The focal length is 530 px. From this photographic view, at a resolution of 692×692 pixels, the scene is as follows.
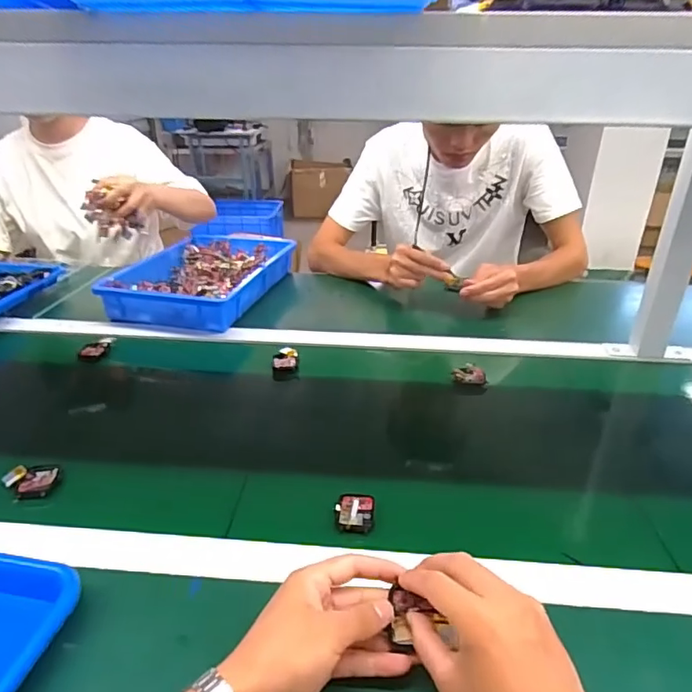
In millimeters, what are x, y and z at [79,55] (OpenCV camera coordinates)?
(-155, -169, 307)

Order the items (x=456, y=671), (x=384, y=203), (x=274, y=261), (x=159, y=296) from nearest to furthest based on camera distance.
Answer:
(x=456, y=671), (x=159, y=296), (x=274, y=261), (x=384, y=203)

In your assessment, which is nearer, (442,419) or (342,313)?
(342,313)

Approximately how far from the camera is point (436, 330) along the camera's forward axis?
953 mm

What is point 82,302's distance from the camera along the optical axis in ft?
3.284

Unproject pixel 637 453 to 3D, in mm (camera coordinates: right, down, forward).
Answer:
(464, 172, 843)

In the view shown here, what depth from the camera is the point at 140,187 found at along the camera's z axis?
0.958 m

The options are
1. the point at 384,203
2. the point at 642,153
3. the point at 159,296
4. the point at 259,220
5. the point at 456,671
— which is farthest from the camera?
the point at 259,220

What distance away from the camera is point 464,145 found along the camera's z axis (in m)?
0.905

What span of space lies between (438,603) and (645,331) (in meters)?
0.607

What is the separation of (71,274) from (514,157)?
904 millimetres

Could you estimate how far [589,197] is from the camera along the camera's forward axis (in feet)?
8.068

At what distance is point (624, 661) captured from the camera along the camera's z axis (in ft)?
1.295

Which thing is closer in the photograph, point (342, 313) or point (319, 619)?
point (319, 619)

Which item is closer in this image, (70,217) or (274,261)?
(274,261)

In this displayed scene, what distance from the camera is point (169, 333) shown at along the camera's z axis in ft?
2.876

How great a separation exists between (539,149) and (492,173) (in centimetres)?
9.4

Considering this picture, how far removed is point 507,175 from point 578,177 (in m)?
1.732

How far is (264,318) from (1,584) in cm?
64.2

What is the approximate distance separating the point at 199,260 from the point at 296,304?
20.3 cm

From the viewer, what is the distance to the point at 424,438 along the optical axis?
3.809 ft

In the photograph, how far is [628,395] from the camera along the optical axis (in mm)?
837

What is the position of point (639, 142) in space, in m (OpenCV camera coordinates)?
(1.218, -0.846, 2.201)
